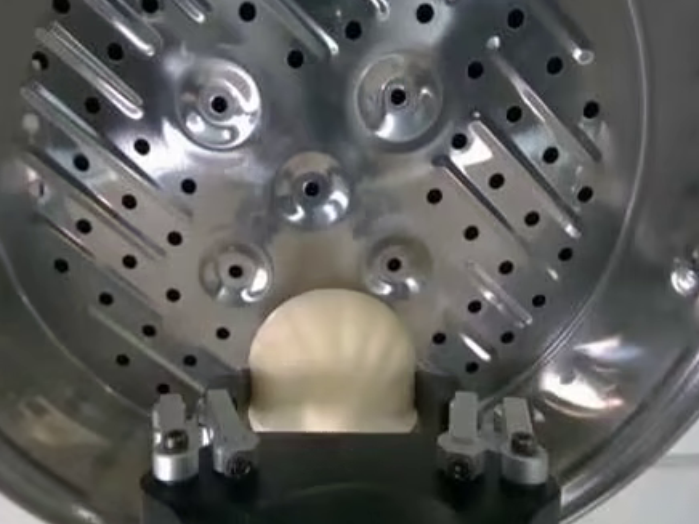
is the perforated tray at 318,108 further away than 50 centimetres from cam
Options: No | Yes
No
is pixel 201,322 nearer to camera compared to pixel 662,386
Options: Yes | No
No
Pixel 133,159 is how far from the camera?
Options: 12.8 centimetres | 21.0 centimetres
21.0 centimetres
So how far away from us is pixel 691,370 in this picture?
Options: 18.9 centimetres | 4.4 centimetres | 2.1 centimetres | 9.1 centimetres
18.9 centimetres
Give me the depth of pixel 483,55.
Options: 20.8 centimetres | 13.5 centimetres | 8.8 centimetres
20.8 centimetres
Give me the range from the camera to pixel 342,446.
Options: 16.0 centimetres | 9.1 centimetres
16.0 centimetres
